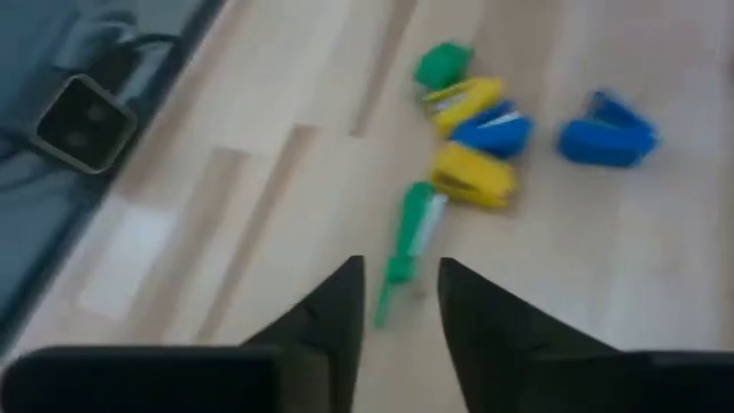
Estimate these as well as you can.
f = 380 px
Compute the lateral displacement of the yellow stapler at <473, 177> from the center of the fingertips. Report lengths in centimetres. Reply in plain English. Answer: The sideways correction needed to align the end effector with the yellow stapler at <473, 177> is 3.9cm to the right.
